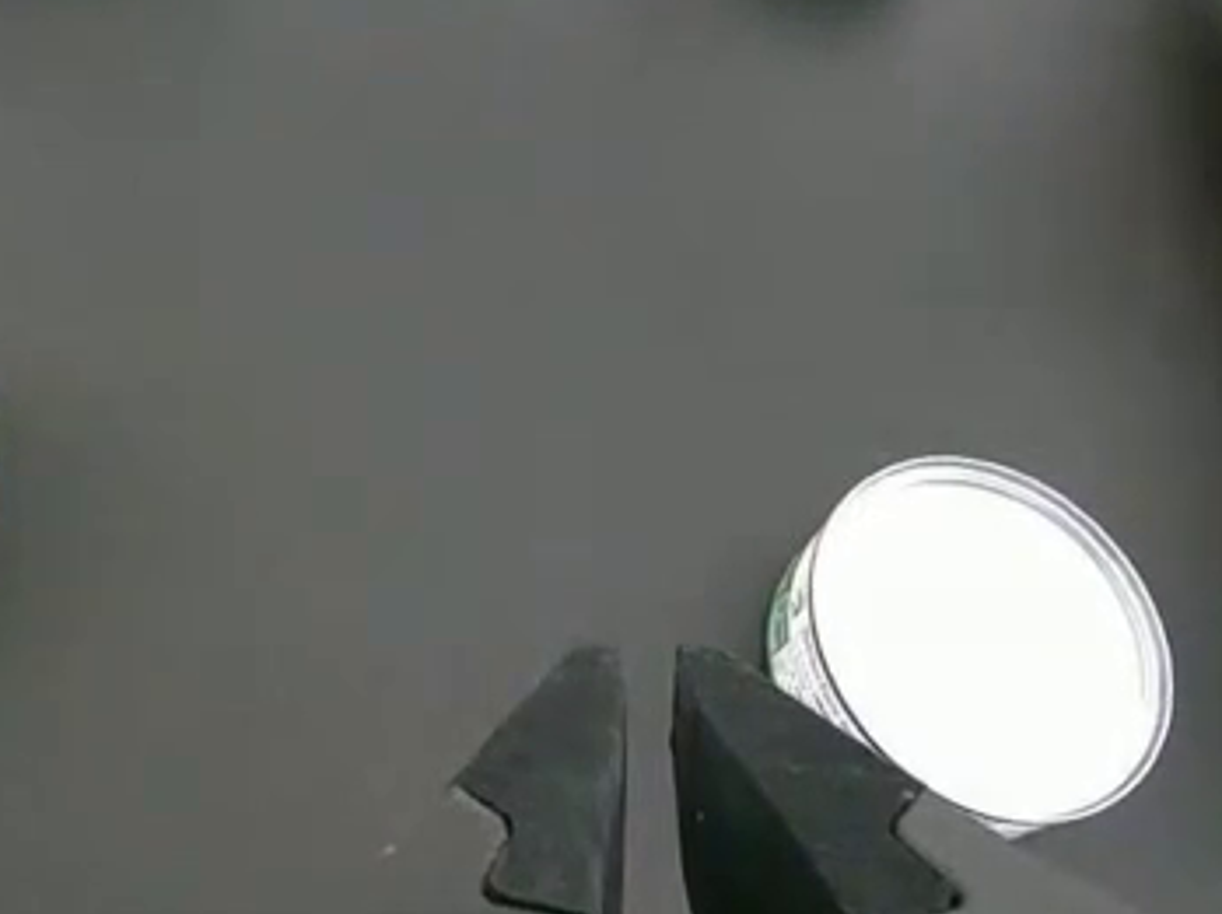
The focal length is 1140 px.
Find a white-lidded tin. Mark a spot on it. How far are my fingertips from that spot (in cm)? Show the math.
Where the fingertips would meet: at (651, 689), depth ≈ 10.9 cm
White-lidded tin: at (968, 635), depth ≈ 24.9 cm
Forward = object depth − fingertip depth = 24.9 − 10.9 = 14.0 cm
Right of the fingertips ≈ 8.3 cm
Down from the fingertips ≈ 1.2 cm
Straight-line distance = √(forward² + right² + down²) = √(14.0² + 8.3² + 1.2²) = 16.3 cm
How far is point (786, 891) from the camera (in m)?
0.071
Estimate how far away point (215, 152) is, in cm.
31.1
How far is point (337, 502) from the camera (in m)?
0.269
